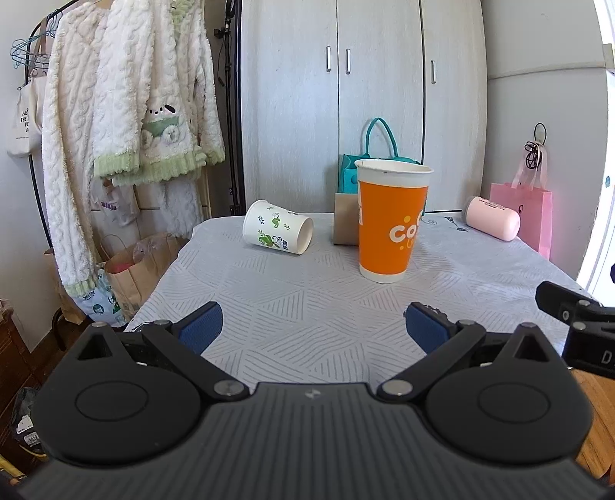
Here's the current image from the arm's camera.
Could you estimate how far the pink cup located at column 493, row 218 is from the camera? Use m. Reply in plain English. Around 0.44 m.
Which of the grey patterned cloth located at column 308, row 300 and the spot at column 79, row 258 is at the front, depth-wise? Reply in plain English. That's the grey patterned cloth located at column 308, row 300.
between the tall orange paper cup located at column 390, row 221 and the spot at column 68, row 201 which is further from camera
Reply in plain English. The spot at column 68, row 201 is the more distant one.
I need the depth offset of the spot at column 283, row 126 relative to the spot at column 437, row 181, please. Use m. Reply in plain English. That's about -0.15 m.
